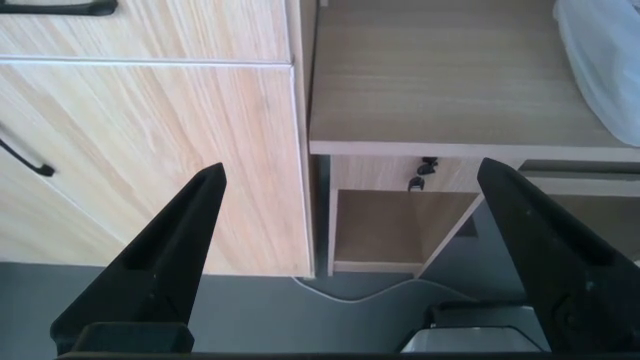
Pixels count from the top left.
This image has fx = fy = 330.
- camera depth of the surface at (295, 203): 611mm
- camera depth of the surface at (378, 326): 995mm
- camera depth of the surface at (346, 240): 1010mm
